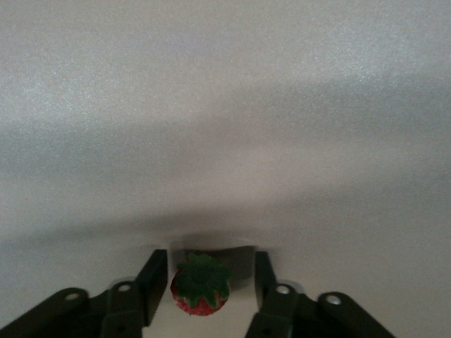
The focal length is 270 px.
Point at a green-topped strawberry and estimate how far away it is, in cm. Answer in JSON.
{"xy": [199, 285], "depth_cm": 13.0}
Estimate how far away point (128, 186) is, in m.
0.148
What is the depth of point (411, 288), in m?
0.160
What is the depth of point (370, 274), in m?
0.158
